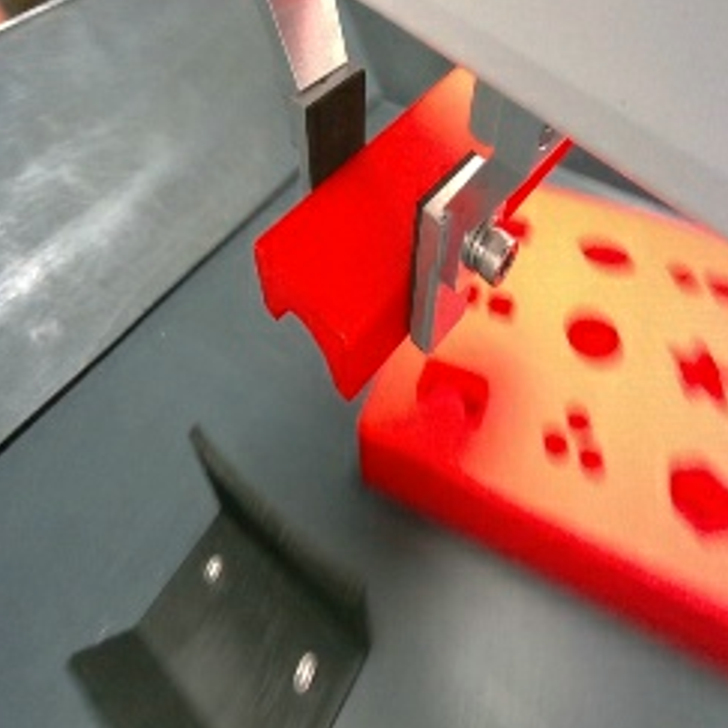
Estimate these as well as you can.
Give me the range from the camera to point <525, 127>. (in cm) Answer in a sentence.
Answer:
The depth is 10.2 cm.
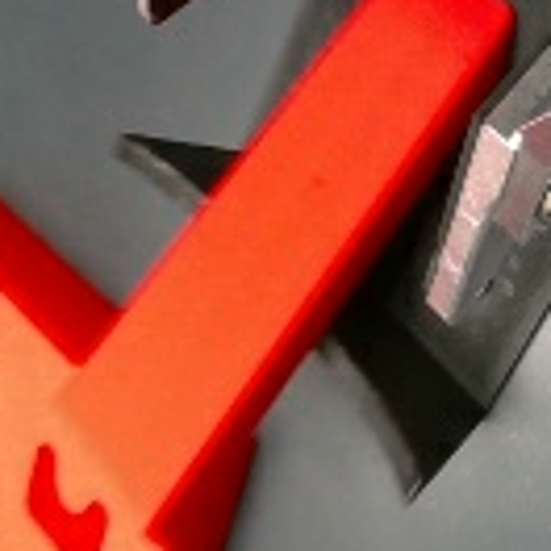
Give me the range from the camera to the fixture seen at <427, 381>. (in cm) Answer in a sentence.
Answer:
The depth is 20.8 cm.
